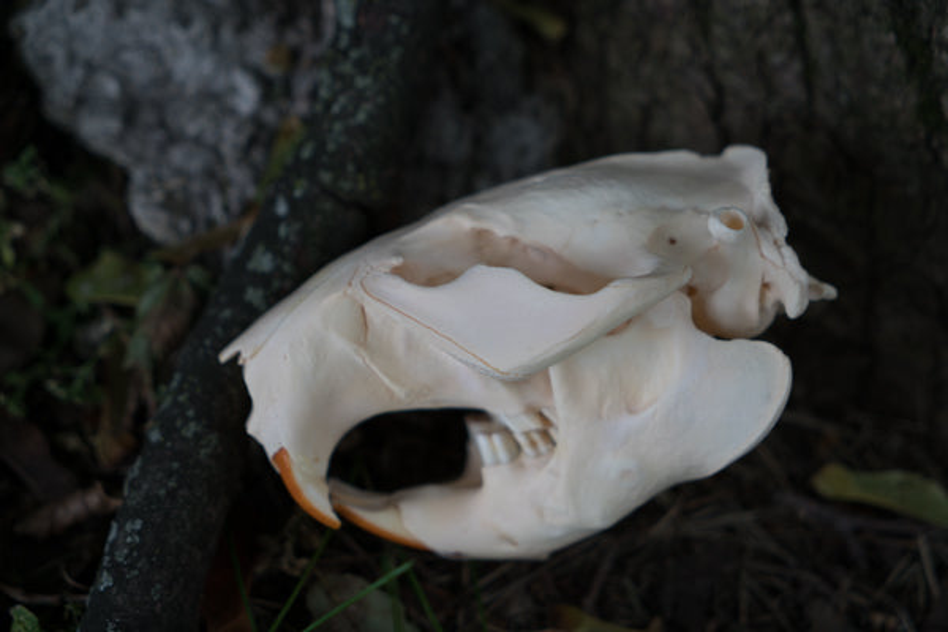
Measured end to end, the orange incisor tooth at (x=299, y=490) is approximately 21 mm.
